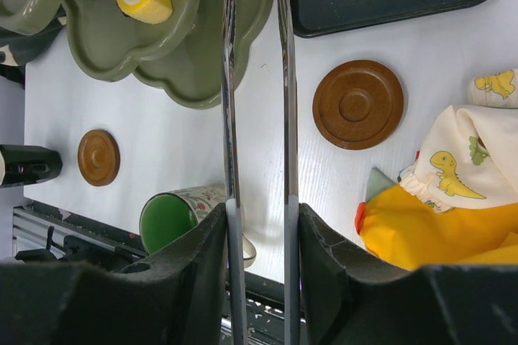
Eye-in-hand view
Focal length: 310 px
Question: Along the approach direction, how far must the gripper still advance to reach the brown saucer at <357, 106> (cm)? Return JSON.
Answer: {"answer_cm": 22.5}

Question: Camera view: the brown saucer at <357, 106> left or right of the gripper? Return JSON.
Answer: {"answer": "right"}

